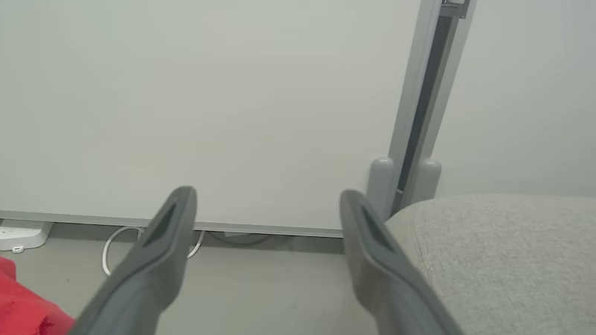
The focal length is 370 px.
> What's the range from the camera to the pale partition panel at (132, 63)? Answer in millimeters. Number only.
554
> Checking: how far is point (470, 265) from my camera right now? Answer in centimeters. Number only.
26.6
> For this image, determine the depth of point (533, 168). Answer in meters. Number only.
0.656
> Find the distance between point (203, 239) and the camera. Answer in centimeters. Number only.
77.4
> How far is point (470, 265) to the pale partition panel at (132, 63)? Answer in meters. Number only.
0.529
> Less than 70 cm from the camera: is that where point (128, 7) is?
Yes
